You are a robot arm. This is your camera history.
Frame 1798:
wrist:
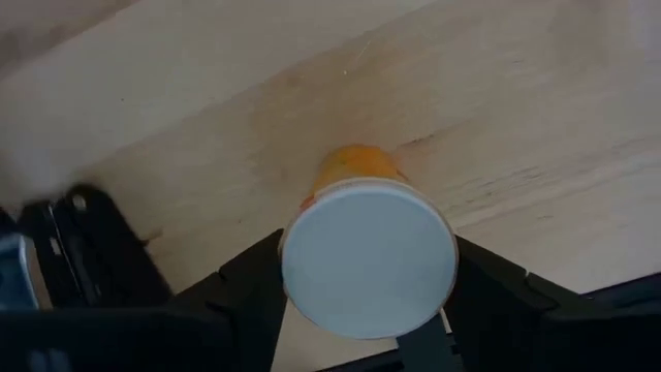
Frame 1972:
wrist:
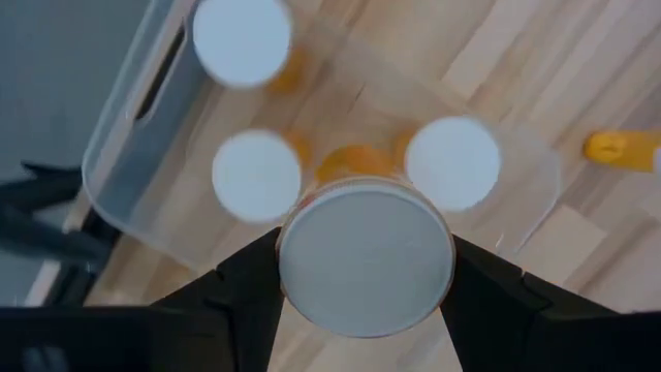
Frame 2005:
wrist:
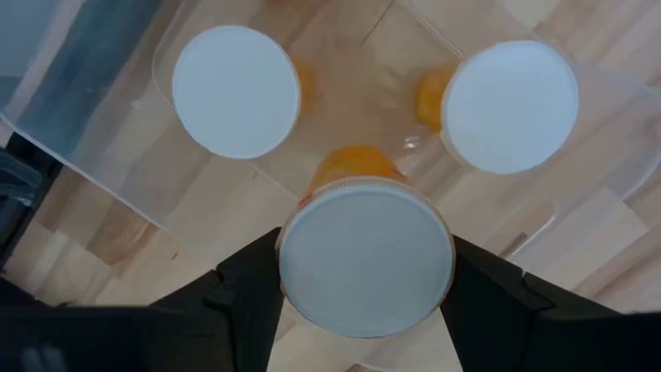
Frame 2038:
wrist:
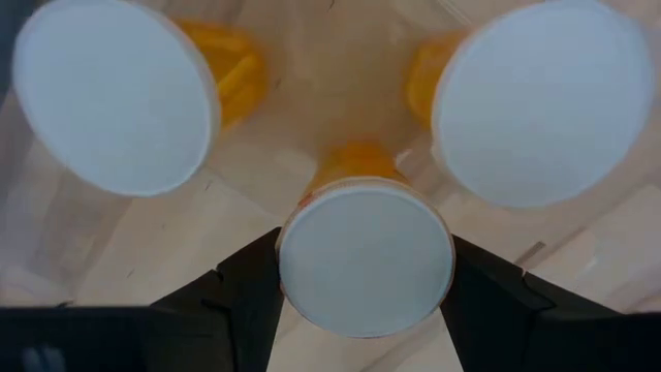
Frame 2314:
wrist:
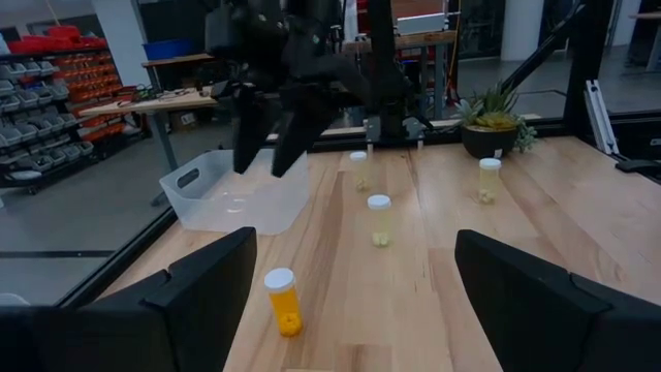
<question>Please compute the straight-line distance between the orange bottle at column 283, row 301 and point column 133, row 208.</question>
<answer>2.886 metres</answer>
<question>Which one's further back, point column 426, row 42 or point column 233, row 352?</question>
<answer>Point column 426, row 42</answer>
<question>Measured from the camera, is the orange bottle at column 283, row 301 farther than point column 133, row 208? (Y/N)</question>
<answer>N</answer>
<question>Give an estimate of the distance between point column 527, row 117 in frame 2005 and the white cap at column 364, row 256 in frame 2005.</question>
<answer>0.079 metres</answer>
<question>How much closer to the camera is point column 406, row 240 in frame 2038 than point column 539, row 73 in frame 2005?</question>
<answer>0.042 metres</answer>
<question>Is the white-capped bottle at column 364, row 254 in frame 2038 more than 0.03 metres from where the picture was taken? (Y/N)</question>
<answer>Y</answer>
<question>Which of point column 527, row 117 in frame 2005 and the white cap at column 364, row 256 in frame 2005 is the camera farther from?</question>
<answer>Point column 527, row 117 in frame 2005</answer>
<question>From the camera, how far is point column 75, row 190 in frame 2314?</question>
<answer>3.214 metres</answer>
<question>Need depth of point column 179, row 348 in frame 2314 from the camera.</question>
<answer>0.061 metres</answer>
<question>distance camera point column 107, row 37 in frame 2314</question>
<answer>4.200 metres</answer>
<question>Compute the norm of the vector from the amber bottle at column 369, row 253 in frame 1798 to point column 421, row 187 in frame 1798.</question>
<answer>0.078 metres</answer>
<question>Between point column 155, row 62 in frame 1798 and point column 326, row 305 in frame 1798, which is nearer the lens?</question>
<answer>Point column 326, row 305 in frame 1798</answer>
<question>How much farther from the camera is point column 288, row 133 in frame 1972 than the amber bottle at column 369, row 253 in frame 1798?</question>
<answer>0.152 metres</answer>
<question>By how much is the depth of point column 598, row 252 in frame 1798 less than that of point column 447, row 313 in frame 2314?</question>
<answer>0.158 metres</answer>
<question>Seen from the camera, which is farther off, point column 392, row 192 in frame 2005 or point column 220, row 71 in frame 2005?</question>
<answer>Point column 220, row 71 in frame 2005</answer>
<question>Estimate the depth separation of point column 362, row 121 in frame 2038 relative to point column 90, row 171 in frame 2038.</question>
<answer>0.065 metres</answer>
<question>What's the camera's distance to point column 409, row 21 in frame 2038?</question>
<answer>0.127 metres</answer>
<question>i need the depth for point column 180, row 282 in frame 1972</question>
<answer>0.256 metres</answer>
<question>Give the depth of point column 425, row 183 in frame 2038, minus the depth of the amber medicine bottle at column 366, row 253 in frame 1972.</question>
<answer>0.078 metres</answer>
